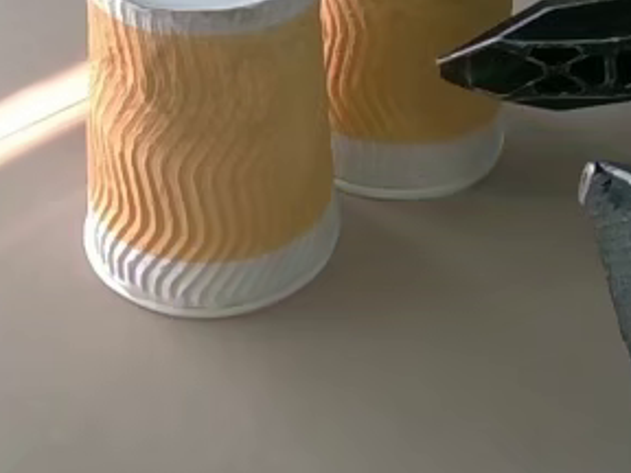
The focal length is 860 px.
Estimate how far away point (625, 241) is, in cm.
9.1
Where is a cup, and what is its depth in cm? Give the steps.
Pixel: (211, 204)
Endpoints: (88, 114), (325, 114)
Apparent size = 325 - 88 = 237 px
Physical size ≈ 6.3 cm
Depth = focal length × physical size / apparent size = 860 × 6.3 / 237 = 22.9 cm
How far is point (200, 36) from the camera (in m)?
0.198
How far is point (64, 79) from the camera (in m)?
0.336
